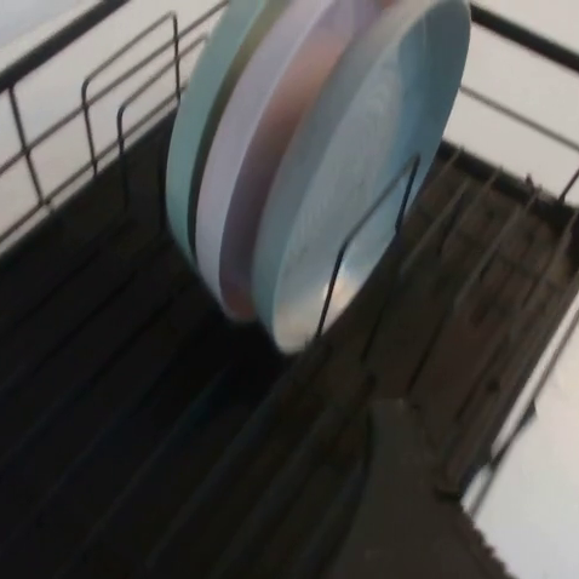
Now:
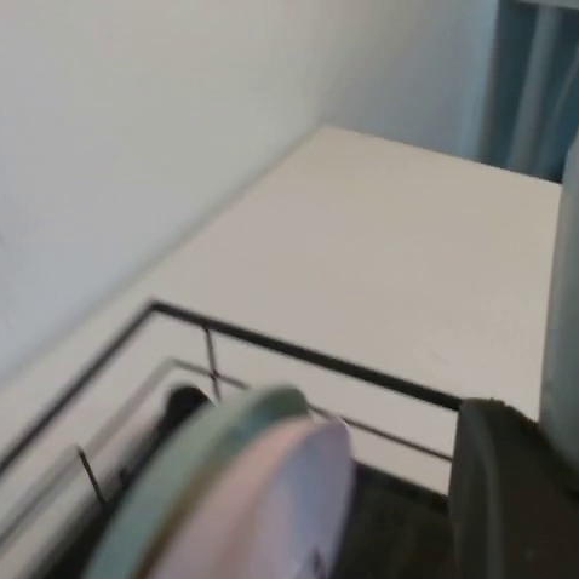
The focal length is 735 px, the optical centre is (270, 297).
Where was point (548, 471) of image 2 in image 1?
on the gripper
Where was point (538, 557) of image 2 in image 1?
on the gripper
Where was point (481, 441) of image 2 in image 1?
on the gripper
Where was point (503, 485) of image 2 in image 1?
on the gripper
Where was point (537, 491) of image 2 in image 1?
on the gripper
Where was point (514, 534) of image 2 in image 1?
on the gripper
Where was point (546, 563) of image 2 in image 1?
on the gripper
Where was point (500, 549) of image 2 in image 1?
on the gripper
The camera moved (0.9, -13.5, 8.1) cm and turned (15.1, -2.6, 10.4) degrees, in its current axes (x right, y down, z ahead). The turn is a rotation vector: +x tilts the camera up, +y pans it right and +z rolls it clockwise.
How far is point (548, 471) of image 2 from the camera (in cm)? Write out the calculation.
Same point in image 1: it moves with the camera, so can't triangulate
Depth by eye ≈ 9.0 cm
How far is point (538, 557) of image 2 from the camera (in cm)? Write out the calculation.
Same point in image 1: it moves with the camera, so can't triangulate
Depth by eye ≈ 7.0 cm
